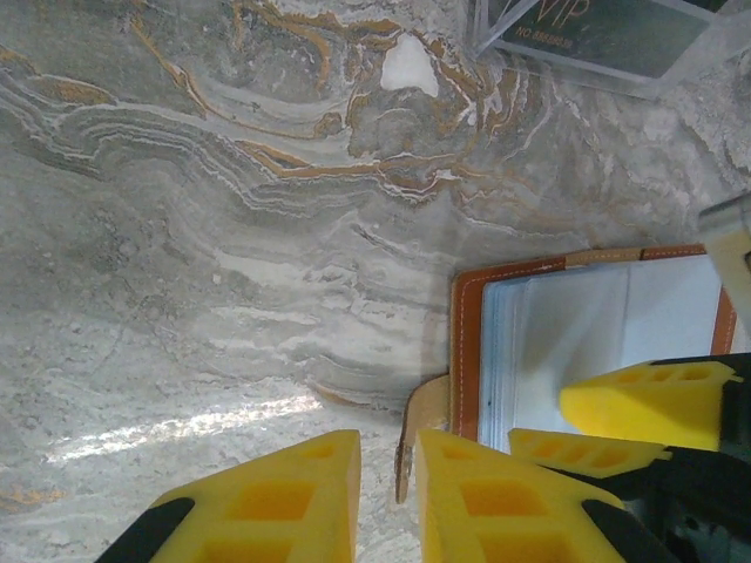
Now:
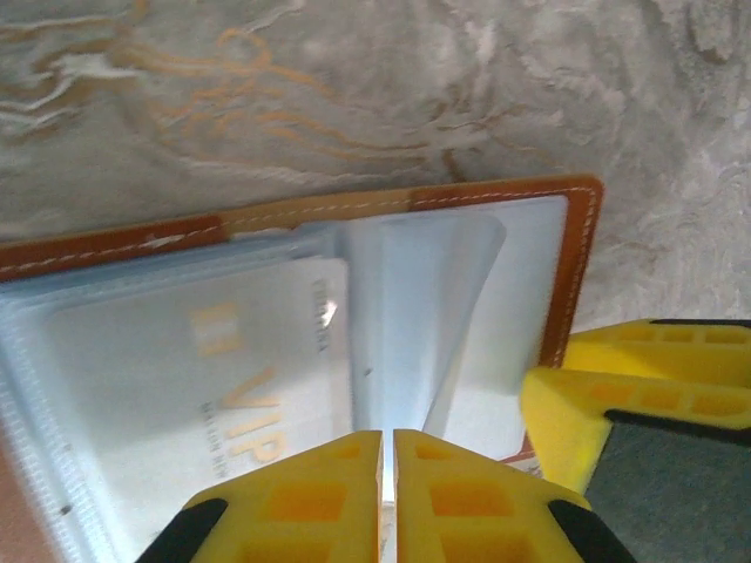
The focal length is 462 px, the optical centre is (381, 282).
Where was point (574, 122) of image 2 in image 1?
[658, 210]
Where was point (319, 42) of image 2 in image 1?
[532, 164]
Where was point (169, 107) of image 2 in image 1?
[469, 193]
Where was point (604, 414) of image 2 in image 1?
moved
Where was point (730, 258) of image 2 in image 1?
out of view
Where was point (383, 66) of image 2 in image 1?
[558, 176]
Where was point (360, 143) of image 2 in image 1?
[544, 216]
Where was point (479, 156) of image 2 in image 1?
[603, 228]
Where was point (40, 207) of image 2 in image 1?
[413, 237]
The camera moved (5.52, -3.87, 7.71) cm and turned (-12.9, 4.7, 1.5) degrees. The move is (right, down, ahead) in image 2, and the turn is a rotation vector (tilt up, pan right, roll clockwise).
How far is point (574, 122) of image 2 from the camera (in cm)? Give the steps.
In image 1: (658, 210)
Lens distortion: small
Corrected for the turn = (658, 210) rotated by (12.9, -4.7, -1.5) degrees = (621, 97)
Parallax in x = 621 − 574 = 47 px
Pixels from centre = 621 − 381 = 240 px
Depth = (focal length × move right − pixels from centre × move ahead) / parallax = (462 × 5.52 − 240 × 7.71) / 47 = (2550.24 − 1850.4) / 47 = 699.84 / 47 = 14.9 cm
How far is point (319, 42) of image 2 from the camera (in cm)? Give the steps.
In image 1: (532, 164)
Lens distortion: small
Corrected for the turn = (532, 164) rotated by (12.9, -4.7, -1.5) degrees = (498, 45)
Parallax in x = 498 − 319 = 179 px
Pixels from centre = 498 − 381 = 117 px
Depth = (focal length × move right − pixels from centre × move ahead) / parallax = (462 × 5.52 − 117 × 7.71) / 179 = (2550.24 − 902.07) / 179 = 1648.17 / 179 = 9.2 cm
